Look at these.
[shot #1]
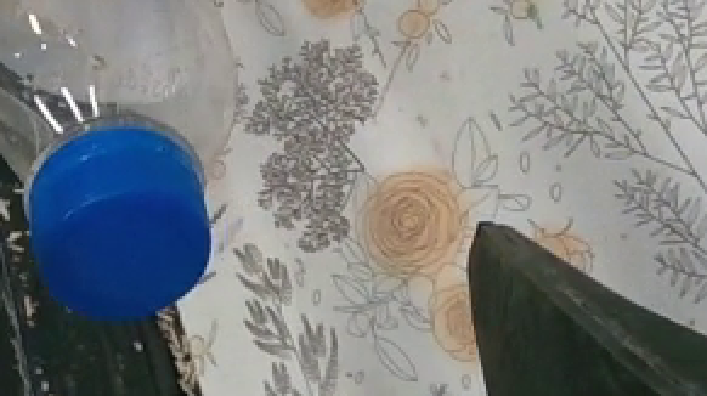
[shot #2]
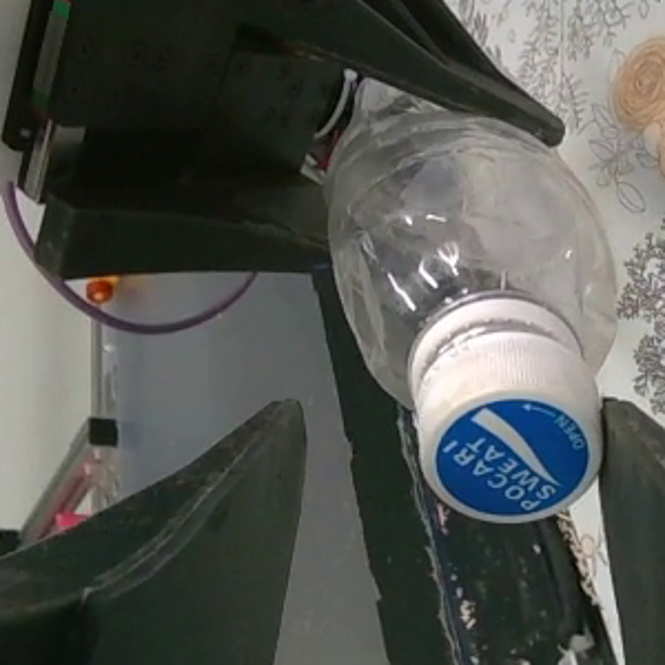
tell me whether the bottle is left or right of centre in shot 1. left
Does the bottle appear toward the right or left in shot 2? right
